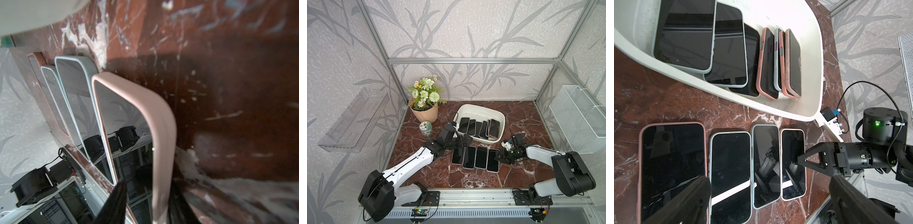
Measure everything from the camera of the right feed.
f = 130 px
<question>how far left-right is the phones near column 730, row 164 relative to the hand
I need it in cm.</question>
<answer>Left: 6.8 centimetres</answer>
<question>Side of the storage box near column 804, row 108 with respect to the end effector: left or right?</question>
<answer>Right</answer>
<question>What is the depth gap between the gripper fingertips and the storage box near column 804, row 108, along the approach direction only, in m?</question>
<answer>Approx. 0.220 metres</answer>
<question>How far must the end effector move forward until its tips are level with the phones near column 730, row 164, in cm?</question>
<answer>Approx. 9.2 centimetres</answer>
